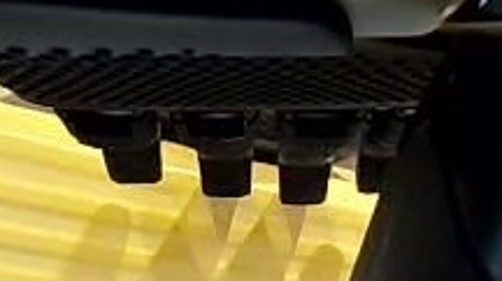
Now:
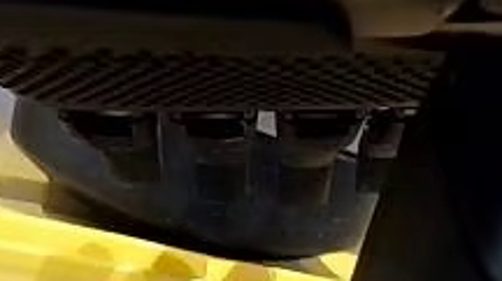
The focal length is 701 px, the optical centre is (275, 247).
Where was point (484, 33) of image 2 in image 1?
on the gripper
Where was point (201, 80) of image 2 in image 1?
on the gripper
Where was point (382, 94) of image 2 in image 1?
on the gripper
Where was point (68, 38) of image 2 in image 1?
on the gripper
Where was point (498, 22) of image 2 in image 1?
on the gripper
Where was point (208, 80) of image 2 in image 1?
on the gripper
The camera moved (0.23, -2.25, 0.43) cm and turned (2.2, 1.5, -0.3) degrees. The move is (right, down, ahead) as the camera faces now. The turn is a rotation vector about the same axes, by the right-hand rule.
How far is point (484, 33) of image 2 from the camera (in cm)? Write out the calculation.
In image 1: it moves with the camera, so can't triangulate
Depth by eye ≈ 6.2 cm
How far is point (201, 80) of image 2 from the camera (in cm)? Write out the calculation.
In image 1: it moves with the camera, so can't triangulate
Depth by eye ≈ 8.1 cm
